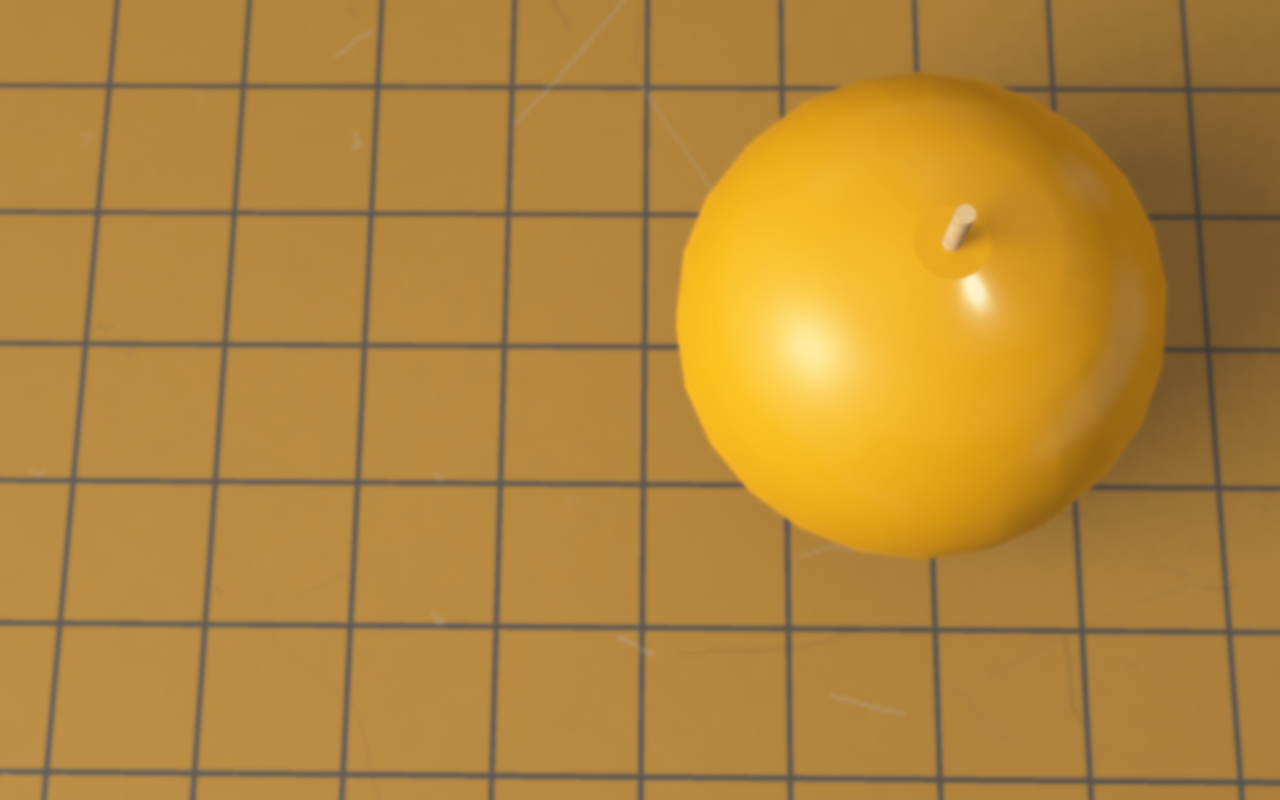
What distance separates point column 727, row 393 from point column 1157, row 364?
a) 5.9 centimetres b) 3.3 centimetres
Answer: a
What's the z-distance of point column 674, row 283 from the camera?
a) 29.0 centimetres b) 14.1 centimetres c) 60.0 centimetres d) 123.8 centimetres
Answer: a
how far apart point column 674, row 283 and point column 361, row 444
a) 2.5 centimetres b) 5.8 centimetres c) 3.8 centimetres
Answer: b
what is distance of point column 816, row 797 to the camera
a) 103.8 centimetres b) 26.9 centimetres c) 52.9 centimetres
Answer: b
